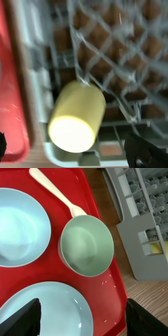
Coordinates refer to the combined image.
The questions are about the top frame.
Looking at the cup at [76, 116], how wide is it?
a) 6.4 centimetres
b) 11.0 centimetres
a
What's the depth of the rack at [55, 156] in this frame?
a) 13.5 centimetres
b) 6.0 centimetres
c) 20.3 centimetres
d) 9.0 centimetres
c
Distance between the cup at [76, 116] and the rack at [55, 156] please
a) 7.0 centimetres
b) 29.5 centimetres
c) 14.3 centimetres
a
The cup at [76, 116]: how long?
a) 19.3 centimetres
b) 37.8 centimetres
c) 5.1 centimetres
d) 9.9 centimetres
d
